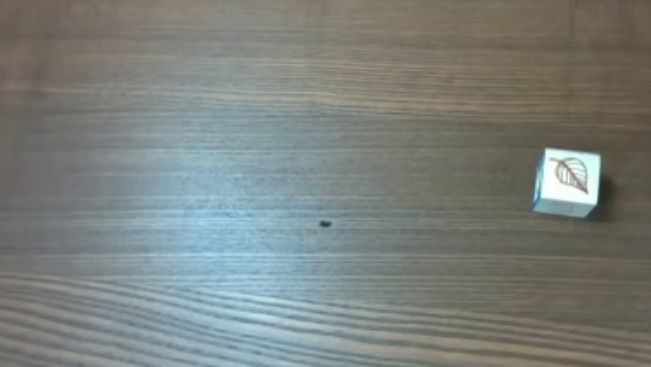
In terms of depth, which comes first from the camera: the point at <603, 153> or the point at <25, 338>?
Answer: the point at <603, 153>
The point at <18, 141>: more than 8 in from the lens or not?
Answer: yep
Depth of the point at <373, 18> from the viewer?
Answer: 15.0 in
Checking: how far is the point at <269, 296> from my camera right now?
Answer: 13.4 in
